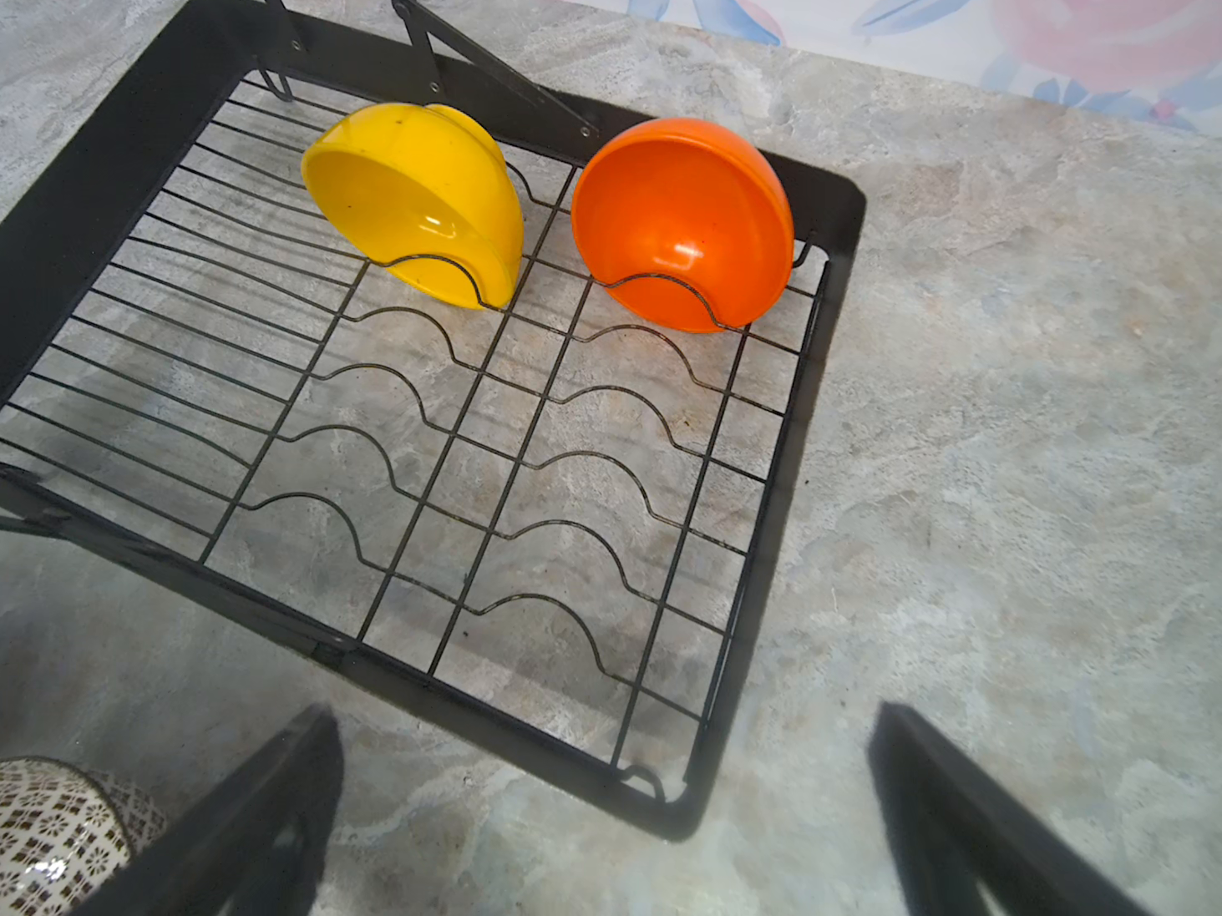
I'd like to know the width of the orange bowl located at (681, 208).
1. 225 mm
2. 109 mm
2
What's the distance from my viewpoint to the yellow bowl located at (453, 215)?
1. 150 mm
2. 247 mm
2
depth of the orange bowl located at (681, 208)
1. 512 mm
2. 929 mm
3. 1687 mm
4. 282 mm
4
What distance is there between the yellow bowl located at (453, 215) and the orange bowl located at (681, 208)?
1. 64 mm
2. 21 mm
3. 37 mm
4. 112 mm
4
